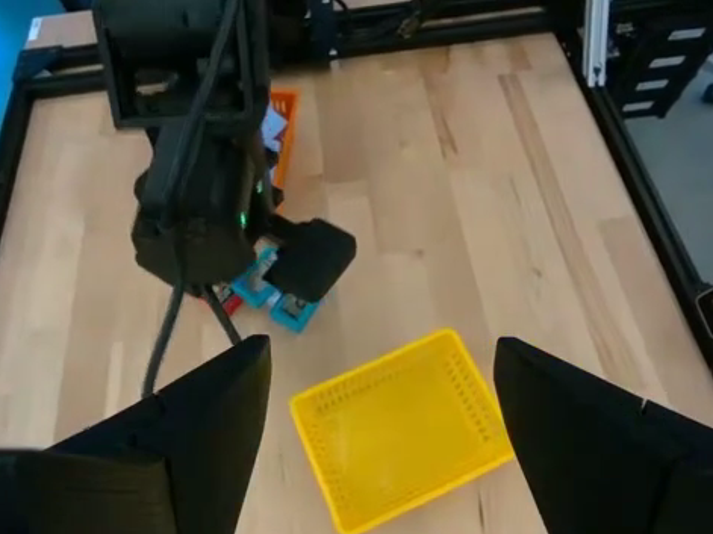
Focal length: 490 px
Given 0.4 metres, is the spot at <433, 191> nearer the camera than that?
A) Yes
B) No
B
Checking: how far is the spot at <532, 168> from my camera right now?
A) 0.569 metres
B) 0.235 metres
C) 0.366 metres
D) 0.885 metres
A
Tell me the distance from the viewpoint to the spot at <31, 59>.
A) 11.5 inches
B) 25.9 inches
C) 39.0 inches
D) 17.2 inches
B
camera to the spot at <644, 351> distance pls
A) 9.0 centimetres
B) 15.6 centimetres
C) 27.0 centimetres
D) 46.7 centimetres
D
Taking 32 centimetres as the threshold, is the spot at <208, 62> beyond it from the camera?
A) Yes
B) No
B
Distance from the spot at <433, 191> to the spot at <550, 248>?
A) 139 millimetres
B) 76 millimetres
A
